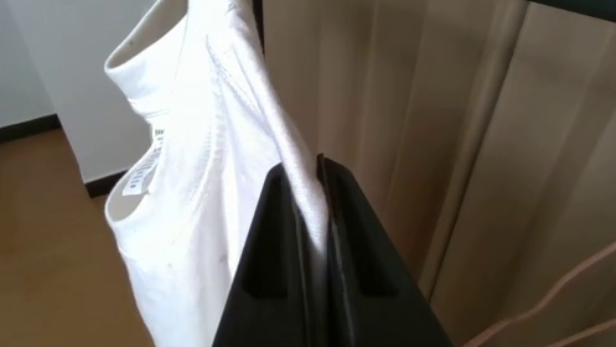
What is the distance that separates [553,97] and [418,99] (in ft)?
0.916

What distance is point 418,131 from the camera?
0.938 m

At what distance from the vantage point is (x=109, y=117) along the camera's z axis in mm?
1631

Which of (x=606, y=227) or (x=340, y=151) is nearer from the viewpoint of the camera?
(x=606, y=227)

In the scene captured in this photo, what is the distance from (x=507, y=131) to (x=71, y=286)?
1477 mm

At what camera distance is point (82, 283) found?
1.408m

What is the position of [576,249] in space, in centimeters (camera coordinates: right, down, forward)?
(49.1, 14.0, 75.6)

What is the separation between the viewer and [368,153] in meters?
1.119

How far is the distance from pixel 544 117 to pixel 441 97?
0.202 meters

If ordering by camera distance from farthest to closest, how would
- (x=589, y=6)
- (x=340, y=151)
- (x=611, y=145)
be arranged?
(x=340, y=151), (x=611, y=145), (x=589, y=6)

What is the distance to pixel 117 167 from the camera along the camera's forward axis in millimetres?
1750

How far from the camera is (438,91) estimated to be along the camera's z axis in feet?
2.770

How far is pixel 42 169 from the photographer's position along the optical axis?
189.1 cm

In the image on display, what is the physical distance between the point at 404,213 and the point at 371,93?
0.345m

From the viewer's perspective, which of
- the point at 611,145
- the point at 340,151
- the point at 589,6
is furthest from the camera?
the point at 340,151

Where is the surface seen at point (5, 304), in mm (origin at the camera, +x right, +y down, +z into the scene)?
(-1081, 467, 1316)

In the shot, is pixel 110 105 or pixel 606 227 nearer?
pixel 606 227

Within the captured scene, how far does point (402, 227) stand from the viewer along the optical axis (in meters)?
1.148

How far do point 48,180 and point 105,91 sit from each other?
629mm

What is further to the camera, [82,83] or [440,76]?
[82,83]

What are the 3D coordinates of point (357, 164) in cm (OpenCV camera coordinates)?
(14.2, -2.6, 117.8)

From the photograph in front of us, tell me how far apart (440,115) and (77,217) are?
1.540 meters

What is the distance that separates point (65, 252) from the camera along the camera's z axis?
1508mm
